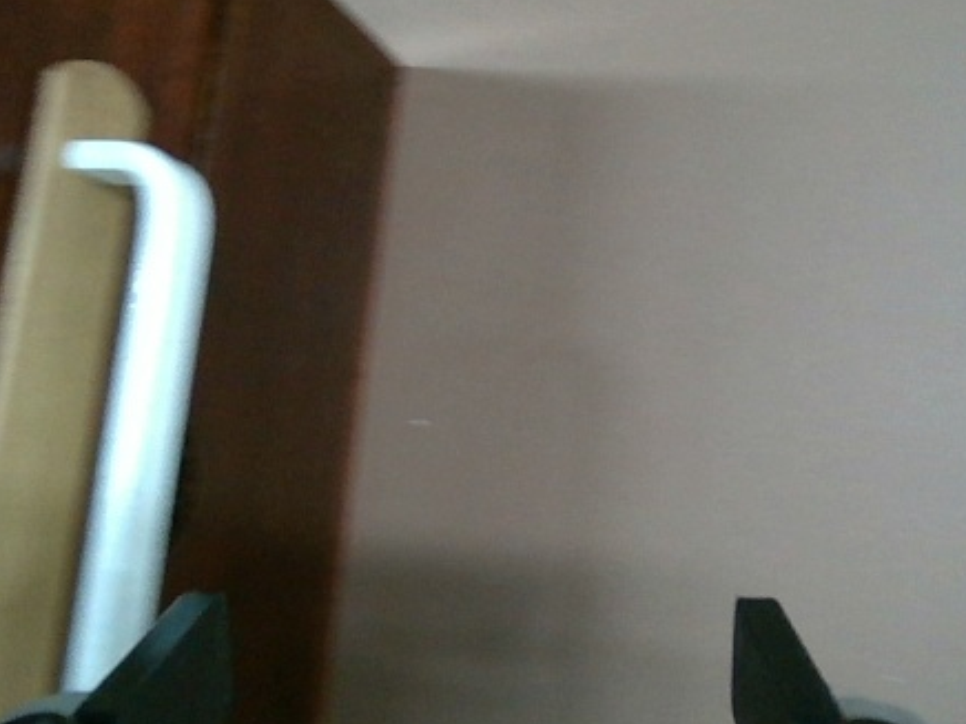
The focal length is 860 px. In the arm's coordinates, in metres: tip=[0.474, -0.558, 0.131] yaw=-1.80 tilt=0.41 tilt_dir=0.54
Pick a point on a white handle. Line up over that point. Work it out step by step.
White handle: pixel (156, 353)
Where the gripper would land: (627, 572)
Gap right in the picture ~ -0.068 m
Gap up in the picture ~ 0.059 m
Picture right, in the arm's axes = (cos(yaw), sin(yaw)) = (cos(-1.80), sin(-1.80)) = (-0.227, -0.974)
Picture up, in the arm's axes = (-sin(yaw), cos(yaw)) = (0.974, -0.227)
Move = gap right * picture right + gap up * picture up = -0.068 * (-0.227, -0.974) + 0.059 * (0.974, -0.227) = (0.073, 0.053) m
New position = tip + move = (0.474, -0.558) + (0.073, 0.053) = (0.547, -0.505) m
Length of the move = sqrt(0.073**2 + 0.053**2) = 0.090 m
Lined up already (within 0.02 m)? 0.090 >= 0.02, so no
